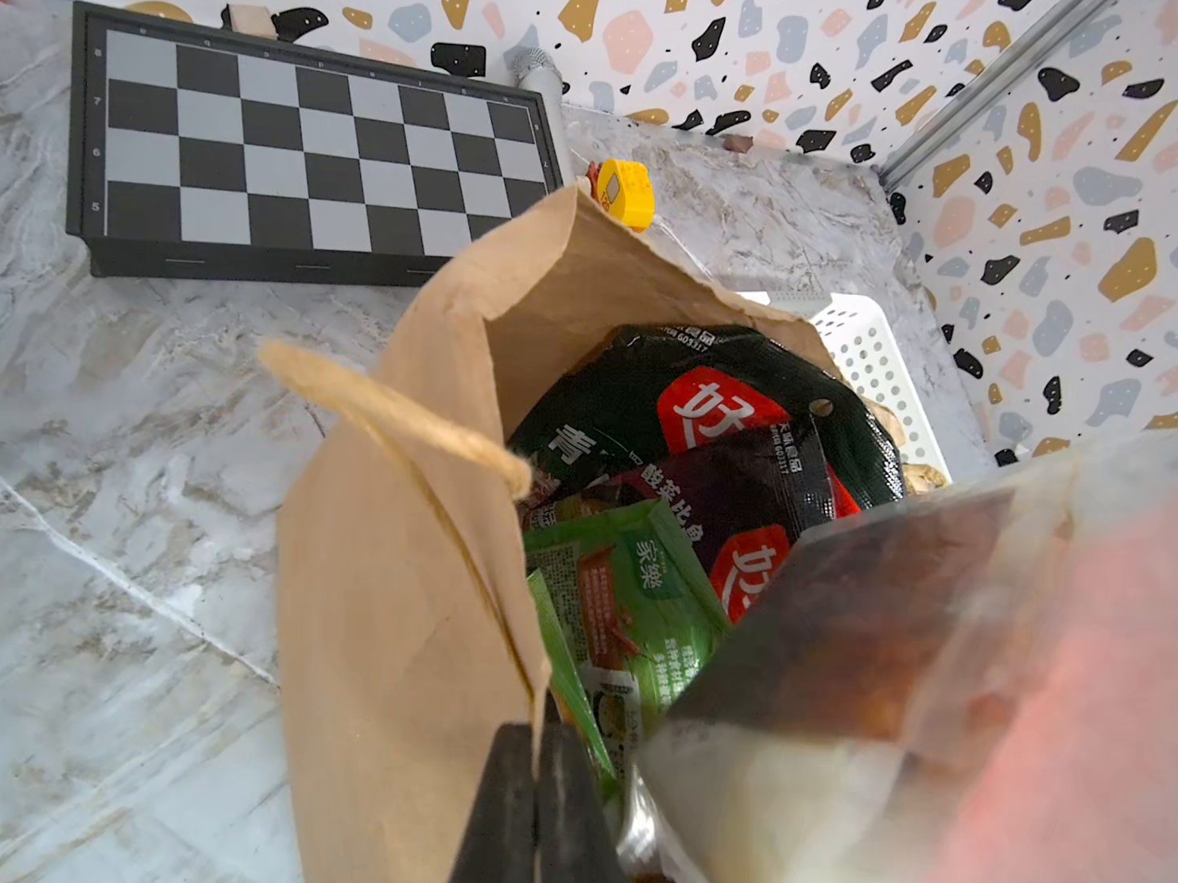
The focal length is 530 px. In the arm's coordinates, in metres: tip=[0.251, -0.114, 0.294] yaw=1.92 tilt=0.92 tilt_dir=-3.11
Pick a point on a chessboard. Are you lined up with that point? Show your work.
Chessboard: at (261, 160)
Going straight down, the gripper lands at: (377, 701)
Gap right in the picture: about -0.120 m
Gap up in the picture: about 0.332 m
Picture right, in the arm's axes = (cos(yaw), sin(yaw)) = (cos(1.92), sin(1.92)) = (-0.342, 0.940)
Picture up, in the arm's axes = (-sin(yaw), cos(yaw)) = (-0.940, -0.342)
Move = gap right * picture right + gap up * picture up = -0.120 * (-0.342, 0.940) + 0.332 * (-0.940, -0.342) = (-0.271, -0.226) m
Target = tip + move = (0.251, -0.114) + (-0.271, -0.226) = (-0.020, -0.340) m
Distance to move = sqrt((-0.271)^2 + (-0.226)^2) = 0.353 m
Lined up (within 0.02 m)? 0.353 >= 0.02, so no
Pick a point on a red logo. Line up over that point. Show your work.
Red logo: at (707, 404)
Going straight down, the gripper lands at: (377, 701)
Gap right in the picture: about 0.106 m
Gap up in the picture: about 0.116 m
Picture right, in the arm's axes = (cos(yaw), sin(yaw)) = (cos(1.92), sin(1.92)) = (-0.342, 0.940)
Picture up, in the arm's axes = (-sin(yaw), cos(yaw)) = (-0.940, -0.342)
Move = gap right * picture right + gap up * picture up = 0.106 * (-0.342, 0.940) + 0.116 * (-0.940, -0.342) = (-0.145, 0.060) m
Target = tip + move = (0.251, -0.114) + (-0.145, 0.060) = (0.106, -0.054) m
Distance to move = sqrt((-0.145)^2 + 0.060^2) = 0.157 m
Lined up to begin with (within 0.02 m)? 0.157 >= 0.02, so no
